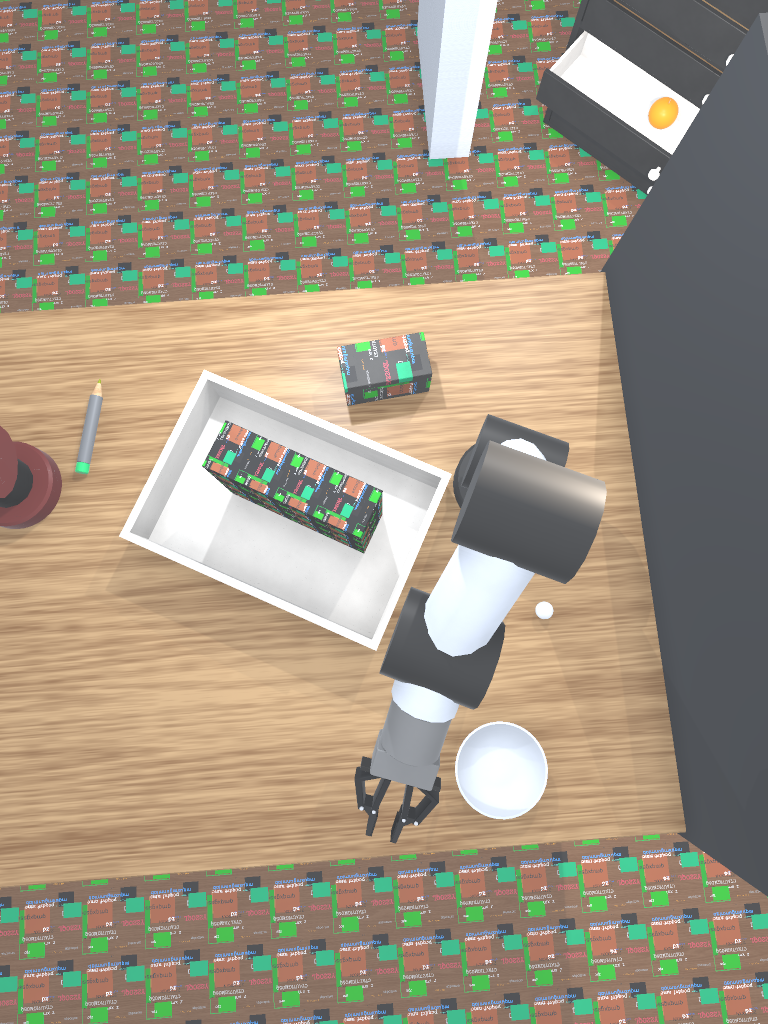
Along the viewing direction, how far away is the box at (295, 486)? 79.4 centimetres
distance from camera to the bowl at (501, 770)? 89.6 centimetres
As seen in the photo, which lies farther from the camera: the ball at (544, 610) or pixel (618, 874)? pixel (618, 874)
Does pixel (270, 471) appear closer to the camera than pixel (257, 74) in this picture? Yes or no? yes
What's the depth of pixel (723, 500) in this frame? 73.1 centimetres
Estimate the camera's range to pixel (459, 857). 159.8 centimetres
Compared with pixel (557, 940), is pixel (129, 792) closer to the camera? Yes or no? yes
